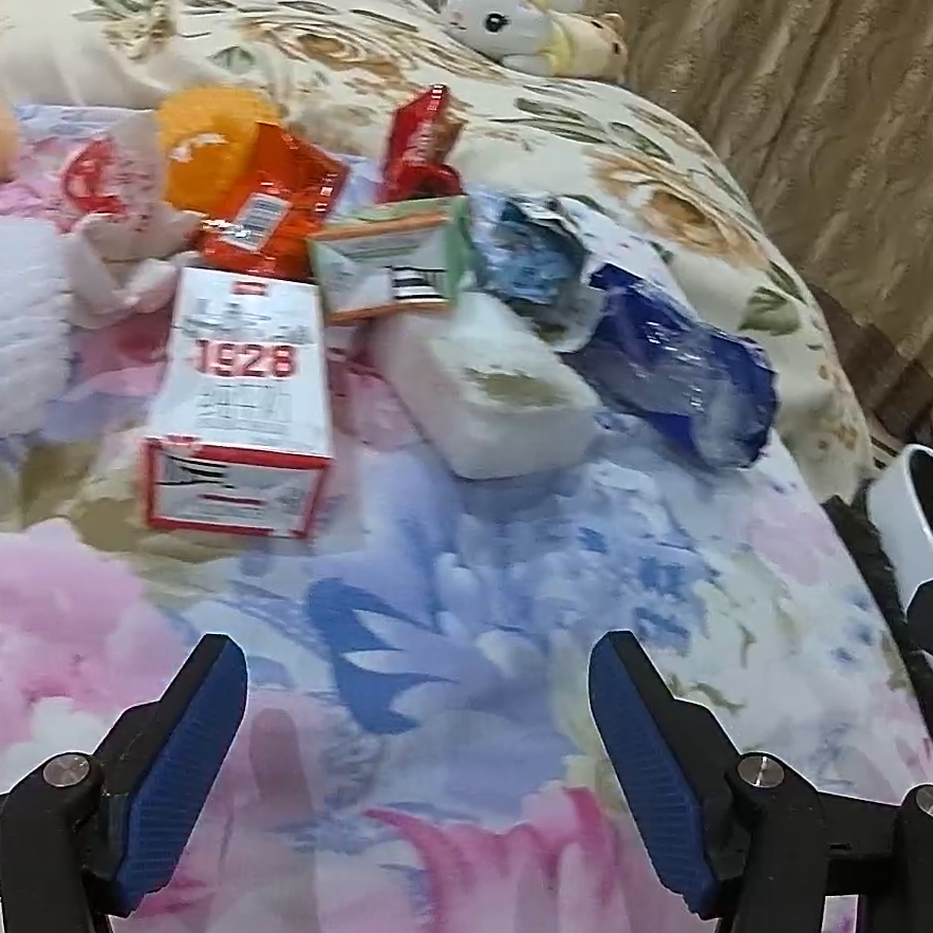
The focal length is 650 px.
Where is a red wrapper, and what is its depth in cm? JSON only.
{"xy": [423, 142], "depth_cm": 30.8}
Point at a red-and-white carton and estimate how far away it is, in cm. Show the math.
Position in the image: (243, 416)
Edges: (156, 397), (330, 409)
Size in pixels = sqrt((330 - 156)**2 + (409 - 397)**2) = 174 px
True size ~ 4.6 cm
Depth = focal length * true size / size in pixels = 650 * 4.6 / 174 = 17.2 cm
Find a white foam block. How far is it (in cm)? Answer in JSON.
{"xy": [497, 395], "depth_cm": 18.6}
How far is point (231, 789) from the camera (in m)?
0.12
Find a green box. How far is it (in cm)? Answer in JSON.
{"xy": [396, 258], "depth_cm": 20.7}
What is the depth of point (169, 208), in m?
0.20
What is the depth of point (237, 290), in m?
0.20
